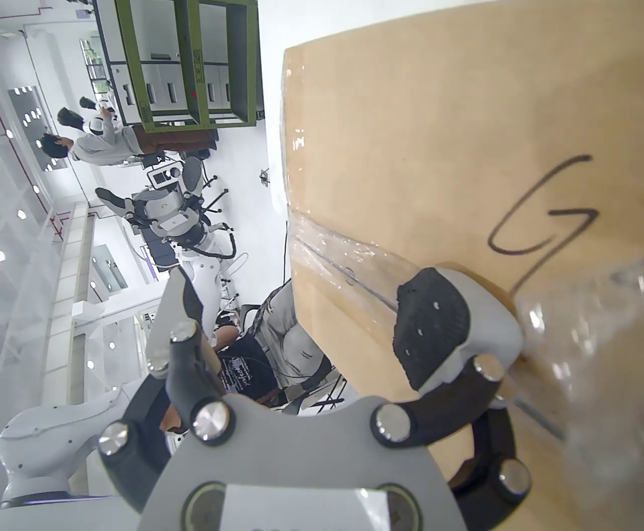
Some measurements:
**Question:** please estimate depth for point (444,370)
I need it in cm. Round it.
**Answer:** 7 cm

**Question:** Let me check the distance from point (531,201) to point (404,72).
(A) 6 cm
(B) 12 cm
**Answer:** (A)

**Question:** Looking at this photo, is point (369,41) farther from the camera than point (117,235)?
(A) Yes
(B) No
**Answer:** (B)

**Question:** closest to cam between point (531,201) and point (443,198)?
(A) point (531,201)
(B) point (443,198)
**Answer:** (A)

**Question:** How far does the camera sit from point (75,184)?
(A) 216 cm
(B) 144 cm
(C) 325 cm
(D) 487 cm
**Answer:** (D)

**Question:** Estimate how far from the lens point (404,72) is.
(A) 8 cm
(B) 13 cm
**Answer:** (A)

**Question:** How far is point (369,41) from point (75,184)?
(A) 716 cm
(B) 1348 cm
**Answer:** (A)

